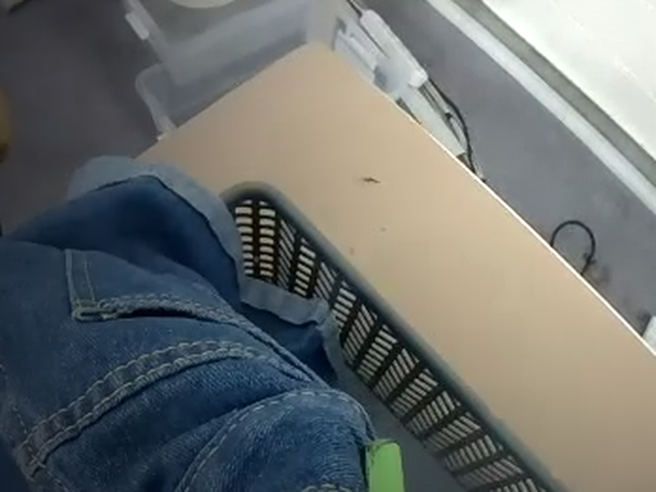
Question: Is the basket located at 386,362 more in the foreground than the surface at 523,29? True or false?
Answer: true

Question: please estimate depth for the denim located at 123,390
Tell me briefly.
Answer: 18.2 centimeters, roughly.

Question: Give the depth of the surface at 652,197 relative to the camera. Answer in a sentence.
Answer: The depth is 162.2 centimeters.

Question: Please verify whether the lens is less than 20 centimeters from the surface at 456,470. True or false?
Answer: false

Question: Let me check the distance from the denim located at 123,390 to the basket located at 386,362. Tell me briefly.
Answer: Approximately 26.0 centimeters.

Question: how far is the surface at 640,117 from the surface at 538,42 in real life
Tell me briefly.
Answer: Somewhere around 34.3 centimeters.

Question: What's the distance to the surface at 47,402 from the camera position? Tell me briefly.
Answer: 18.7 centimeters, roughly.

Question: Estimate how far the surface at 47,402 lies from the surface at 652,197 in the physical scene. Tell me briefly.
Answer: 171.4 centimeters

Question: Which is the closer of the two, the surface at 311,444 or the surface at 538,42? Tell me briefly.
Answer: Looks like the surface at 311,444.

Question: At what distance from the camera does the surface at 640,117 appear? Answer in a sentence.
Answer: The camera is 158.7 centimeters from the surface at 640,117.

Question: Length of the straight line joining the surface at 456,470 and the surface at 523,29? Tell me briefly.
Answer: About 156.4 centimeters apart.

